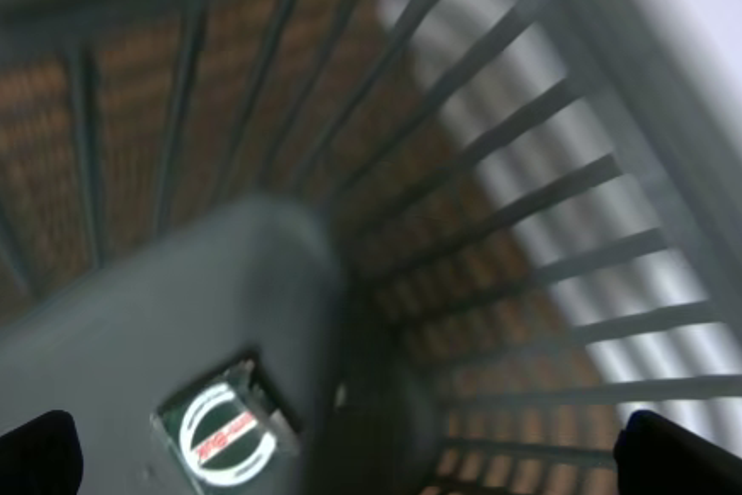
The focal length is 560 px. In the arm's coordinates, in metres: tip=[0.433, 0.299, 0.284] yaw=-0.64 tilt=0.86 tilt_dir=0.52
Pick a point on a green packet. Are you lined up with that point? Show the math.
Green packet: pixel (222, 421)
Spot straight below the gripper: (151, 429)
Gap right in the picture ~ 0.041 m
Gap up in the picture ~ 0.005 m
Picture right, in the arm's axes = (cos(yaw), sin(yaw)) = (cos(-0.64), sin(-0.64)) = (0.802, -0.597)
Picture up, in the arm's axes = (-sin(yaw), cos(yaw)) = (0.597, 0.802)
Move = gap right * picture right + gap up * picture up = 0.041 * (0.802, -0.597) + 0.005 * (0.597, 0.802) = (0.036, -0.020) m
New position = tip + move = (0.433, 0.299) + (0.036, -0.020) = (0.469, 0.279) m
Length of the move = sqrt(0.036**2 + (-0.020)**2) = 0.041 m
Lined up (within 0.02 m)? 0.041 >= 0.02, so no
